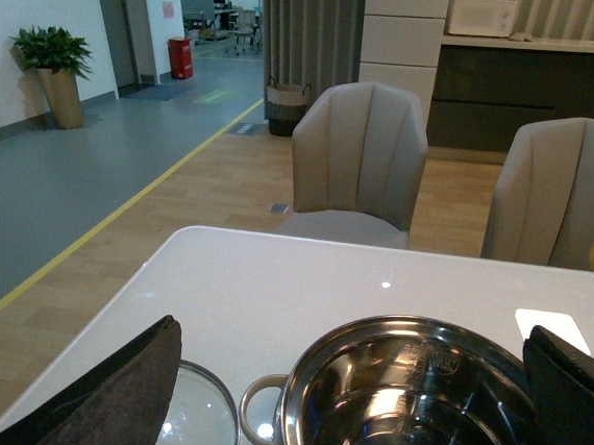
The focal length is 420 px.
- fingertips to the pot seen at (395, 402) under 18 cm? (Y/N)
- N
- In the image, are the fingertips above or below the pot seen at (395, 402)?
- above
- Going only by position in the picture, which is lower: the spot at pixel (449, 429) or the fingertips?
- the spot at pixel (449, 429)
